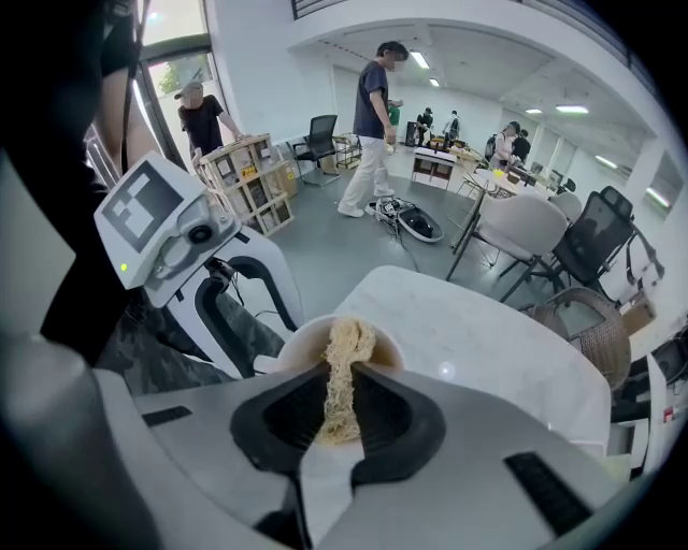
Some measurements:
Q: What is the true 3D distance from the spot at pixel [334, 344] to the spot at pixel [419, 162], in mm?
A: 2725
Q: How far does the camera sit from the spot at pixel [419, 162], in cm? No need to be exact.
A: 190
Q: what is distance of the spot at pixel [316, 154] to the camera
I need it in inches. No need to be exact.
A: 68
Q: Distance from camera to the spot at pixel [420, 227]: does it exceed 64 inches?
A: No
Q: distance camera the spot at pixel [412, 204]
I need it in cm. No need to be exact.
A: 140
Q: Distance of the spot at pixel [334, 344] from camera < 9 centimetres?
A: No
